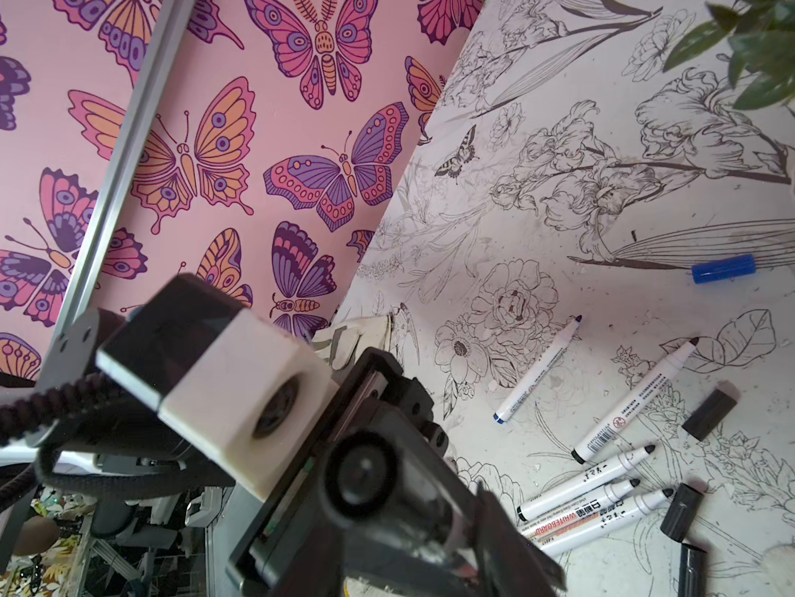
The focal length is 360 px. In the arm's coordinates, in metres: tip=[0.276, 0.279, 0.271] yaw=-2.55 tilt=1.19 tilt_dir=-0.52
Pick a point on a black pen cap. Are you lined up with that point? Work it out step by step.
Black pen cap: at (693, 556)
Where the gripper would land if it went straight down: (675, 518)
Gap right in the picture ≈ 0.003 m
Gap up in the picture ≈ -0.020 m
Picture right, in the arm's axes = (cos(yaw), sin(yaw)) = (cos(-2.55), sin(-2.55)) = (-0.830, -0.558)
Picture up, in the arm's axes = (-sin(yaw), cos(yaw)) = (0.558, -0.830)
Move = gap right × picture right + gap up × picture up = 0.003 × (-0.830, -0.558) + (-0.020) × (0.558, -0.830) = (-0.014, 0.015) m
Goal = tip + move = (0.276, 0.279) + (-0.014, 0.015) = (0.262, 0.294) m
Length of the move = √((-0.014)² + 0.015²) = 0.021 m
Lined up (within 0.02 m)? 0.021 ≥ 0.02, so no
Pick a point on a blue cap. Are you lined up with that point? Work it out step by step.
Blue cap: at (736, 266)
Where the gripper would land if it went straight down: (675, 518)
Gap right in the picture ≈ 0.086 m
Gap up in the picture ≈ 0.144 m
Picture right, in the arm's axes = (cos(yaw), sin(yaw)) = (cos(-2.55), sin(-2.55)) = (-0.830, -0.558)
Picture up, in the arm's axes = (-sin(yaw), cos(yaw)) = (0.558, -0.830)
Move = gap right × picture right + gap up × picture up = 0.086 × (-0.830, -0.558) + 0.144 × (0.558, -0.830) = (0.009, -0.168) m
Goal = tip + move = (0.276, 0.279) + (0.009, -0.168) = (0.285, 0.111) m
Length of the move = √(0.009² + (-0.168)²) = 0.168 m
Lined up (within 0.02 m)? 0.168 ≥ 0.02, so no
